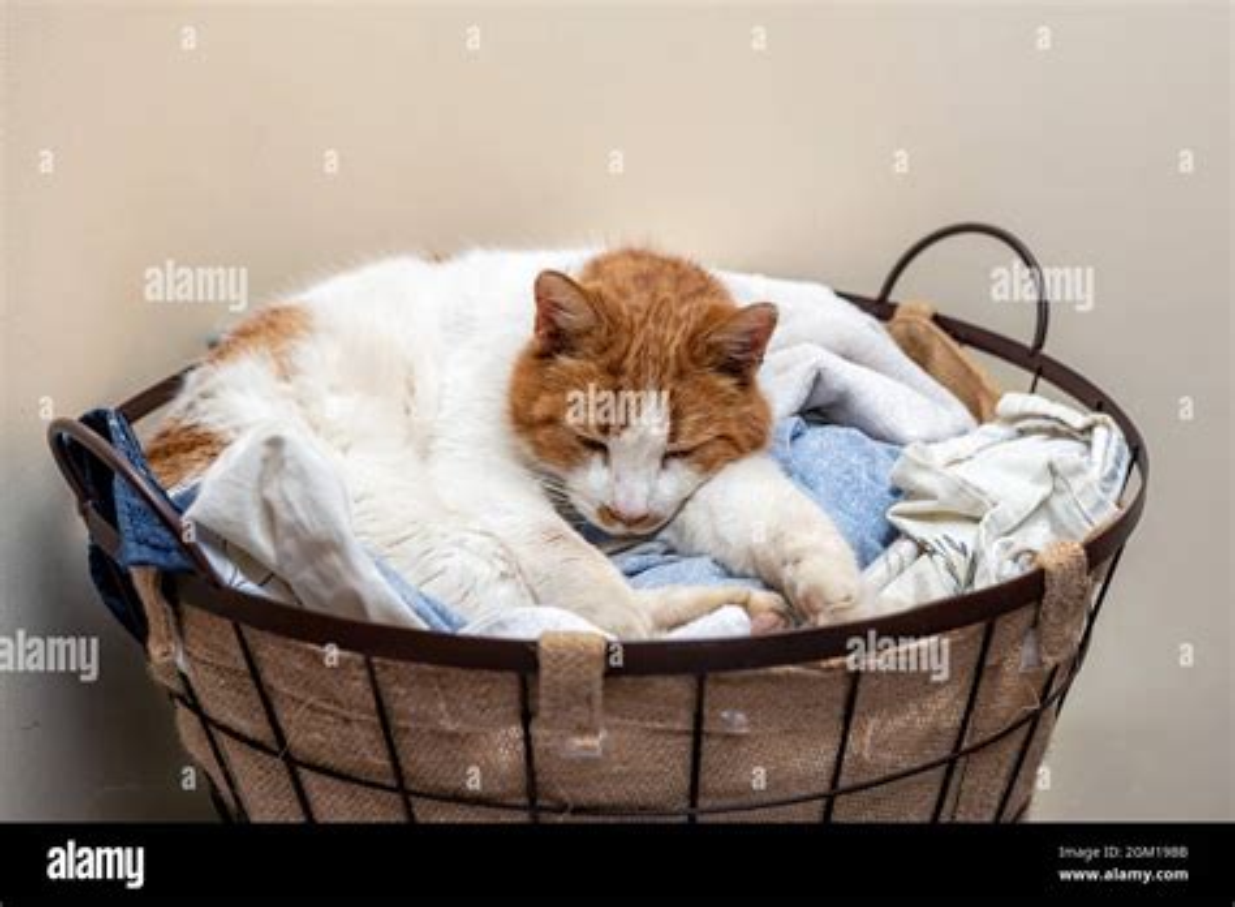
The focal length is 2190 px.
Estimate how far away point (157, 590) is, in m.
1.032
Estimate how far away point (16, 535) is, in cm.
115.1
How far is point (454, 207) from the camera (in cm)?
139.3
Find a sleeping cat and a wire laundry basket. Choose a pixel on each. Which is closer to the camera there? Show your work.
Sleeping cat: pixel (530, 428), depth ≈ 118.4 cm
Wire laundry basket: pixel (637, 694), depth ≈ 97.5 cm
Comparison: 97.5 < 118.4
Closer to the camera: wire laundry basket
